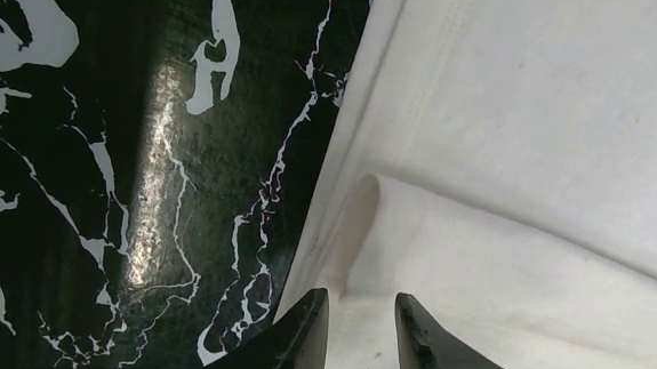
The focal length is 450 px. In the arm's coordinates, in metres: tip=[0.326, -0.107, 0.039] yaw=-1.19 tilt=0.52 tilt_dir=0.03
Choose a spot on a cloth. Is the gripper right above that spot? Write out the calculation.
Cloth: pixel (542, 133)
Where the gripper would land: (349, 272)
Offset right in the picture ≈ 0.075 m
Offset up in the picture ≈ 0.052 m
Picture right, in the arm's axes = (cos(yaw), sin(yaw)) = (cos(-1.19), sin(-1.19)) = (0.372, -0.928)
Picture up, in the arm's axes = (-sin(yaw), cos(yaw)) = (0.928, 0.372)
Move = offset right × picture right + offset up × picture up = 0.075 × (0.372, -0.928) + 0.052 × (0.928, 0.372) = (0.076, -0.050) m
Target = tip + move = (0.326, -0.107) + (0.076, -0.050) = (0.402, -0.157) m
Length of the move = √(0.076² + (-0.050)²) = 0.091 m
Lined up (within 0.02 m)? 0.091 ≥ 0.02, so no
